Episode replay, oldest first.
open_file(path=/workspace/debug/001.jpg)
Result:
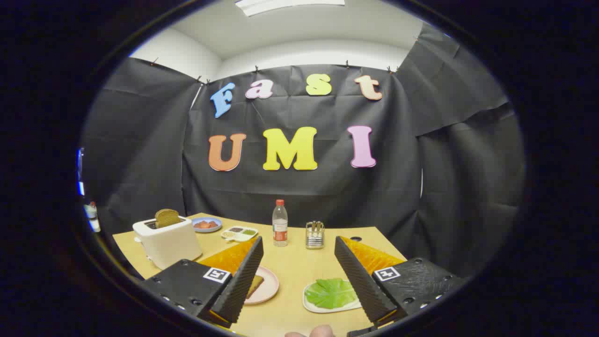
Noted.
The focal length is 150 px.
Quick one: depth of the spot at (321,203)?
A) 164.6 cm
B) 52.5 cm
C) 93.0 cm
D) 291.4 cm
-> C)
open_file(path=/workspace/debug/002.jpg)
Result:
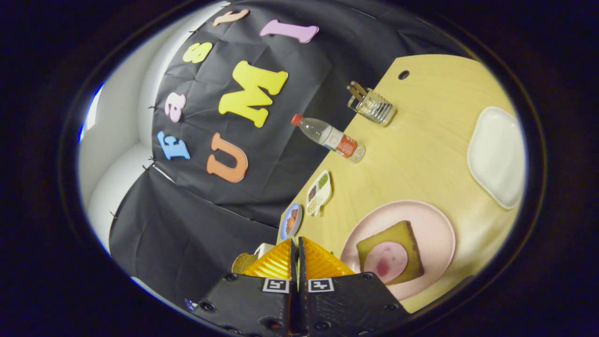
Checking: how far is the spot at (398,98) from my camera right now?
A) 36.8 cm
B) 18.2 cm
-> A)
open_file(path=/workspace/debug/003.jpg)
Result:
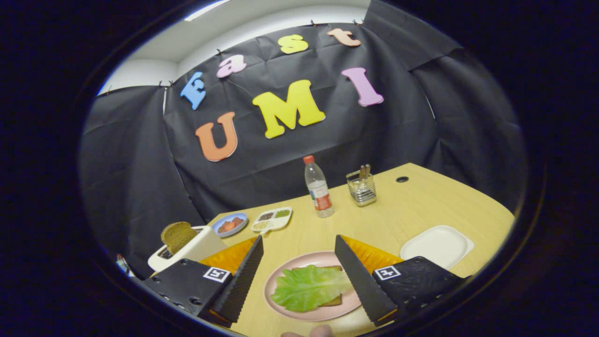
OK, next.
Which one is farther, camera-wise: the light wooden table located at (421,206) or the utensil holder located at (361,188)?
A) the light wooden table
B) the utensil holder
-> B)
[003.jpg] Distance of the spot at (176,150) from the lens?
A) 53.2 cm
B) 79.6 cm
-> B)
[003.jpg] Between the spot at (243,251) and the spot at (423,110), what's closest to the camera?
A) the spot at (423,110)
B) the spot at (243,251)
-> B)
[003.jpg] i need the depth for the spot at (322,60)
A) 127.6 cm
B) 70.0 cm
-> B)
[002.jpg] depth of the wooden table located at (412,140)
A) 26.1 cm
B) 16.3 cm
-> A)
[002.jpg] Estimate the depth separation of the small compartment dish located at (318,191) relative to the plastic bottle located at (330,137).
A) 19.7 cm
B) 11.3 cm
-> A)
